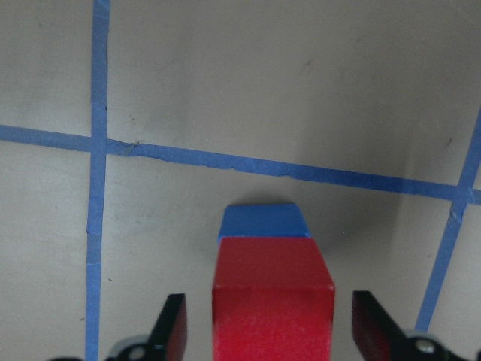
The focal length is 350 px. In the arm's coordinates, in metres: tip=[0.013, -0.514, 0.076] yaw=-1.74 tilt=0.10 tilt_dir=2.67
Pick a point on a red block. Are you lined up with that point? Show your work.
Red block: pixel (274, 301)
Spot straight below the gripper: (268, 308)
Gap right in the image ≈ 0.002 m
Gap up in the image ≈ 0.014 m
Image right, in the arm's axes = (cos(yaw), sin(yaw)) = (cos(-1.74), sin(-1.74)) = (-0.168, -0.986)
Image up, in the arm's axes = (-sin(yaw), cos(yaw)) = (0.986, -0.168)
Move = gap right * image right + gap up * image up = 0.002 * (-0.168, -0.986) + 0.014 * (0.986, -0.168) = (0.013, -0.004) m
Target = tip + move = (0.013, -0.514) + (0.013, -0.004) = (0.026, -0.518) m
Length of the move = sqrt(0.013^2 + (-0.004)^2) = 0.014 m
Lined up (within 0.02 m)? 0.014 < 0.02, so yes
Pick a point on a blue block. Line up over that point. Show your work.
Blue block: pixel (263, 222)
Spot straight below the gripper: (268, 308)
Gap right in the image ≈ 0.000 m
Gap up in the image ≈ 0.026 m
Image right, in the arm's axes = (cos(yaw), sin(yaw)) = (cos(-1.74), sin(-1.74)) = (-0.168, -0.986)
Image up, in the arm's axes = (-sin(yaw), cos(yaw)) = (0.986, -0.168)
Move = gap right * image right + gap up * image up = 0.000 * (-0.168, -0.986) + 0.026 * (0.986, -0.168) = (0.026, -0.004) m
Target = tip + move = (0.013, -0.514) + (0.026, -0.004) = (0.039, -0.518) m
Length of the move = sqrt(0.026^2 + (-0.004)^2) = 0.026 m
Lined up to begin with (within 0.02 m)? 0.026 >= 0.02, so no
